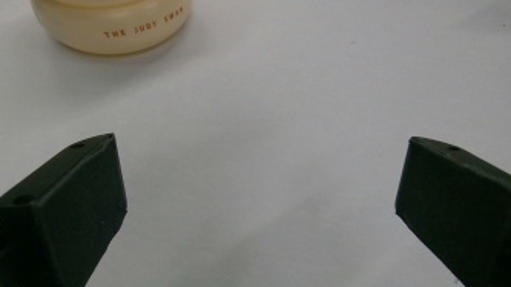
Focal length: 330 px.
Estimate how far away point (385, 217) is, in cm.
15.9
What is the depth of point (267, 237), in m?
0.151
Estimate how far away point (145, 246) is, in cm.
14.6
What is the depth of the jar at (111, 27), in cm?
19.3
